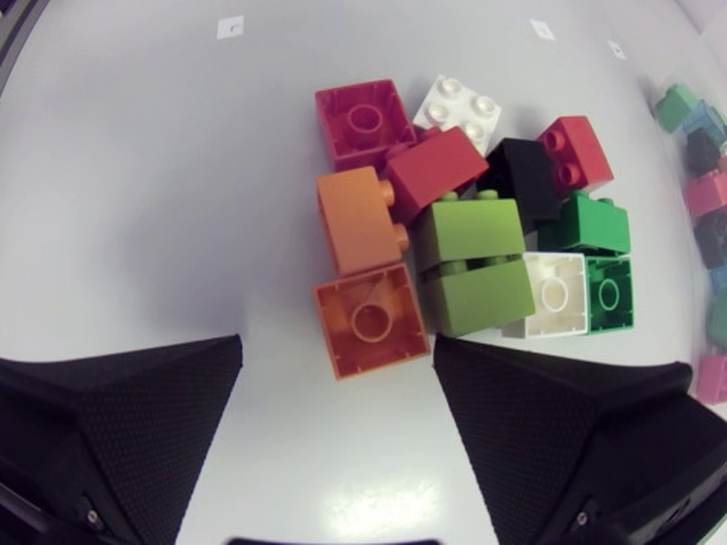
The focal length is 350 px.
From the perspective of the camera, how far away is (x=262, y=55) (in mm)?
144

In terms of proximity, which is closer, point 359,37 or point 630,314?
point 630,314

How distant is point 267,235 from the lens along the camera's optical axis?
0.432 feet

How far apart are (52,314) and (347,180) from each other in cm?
15.6

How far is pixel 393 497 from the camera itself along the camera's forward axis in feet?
0.399

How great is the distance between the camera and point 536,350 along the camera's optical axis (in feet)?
0.443

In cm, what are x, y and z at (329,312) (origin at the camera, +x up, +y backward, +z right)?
(-1.3, -11.3, -1.1)

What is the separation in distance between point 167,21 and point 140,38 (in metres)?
0.020

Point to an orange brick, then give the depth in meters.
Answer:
(371,321), 0.112 meters

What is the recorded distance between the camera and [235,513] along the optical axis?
11.4 cm

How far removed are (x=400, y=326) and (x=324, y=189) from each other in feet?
0.166

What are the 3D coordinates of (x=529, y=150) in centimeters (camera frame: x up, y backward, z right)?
(4.5, -11.3, 6.3)

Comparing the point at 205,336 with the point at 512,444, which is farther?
the point at 205,336

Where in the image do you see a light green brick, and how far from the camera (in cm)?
(482, 297), 10.4 cm

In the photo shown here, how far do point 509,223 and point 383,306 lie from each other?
5.0 centimetres

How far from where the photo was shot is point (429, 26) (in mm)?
155

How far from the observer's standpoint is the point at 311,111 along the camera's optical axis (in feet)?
0.462

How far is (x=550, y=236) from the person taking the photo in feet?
0.427

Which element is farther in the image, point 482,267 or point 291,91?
point 291,91
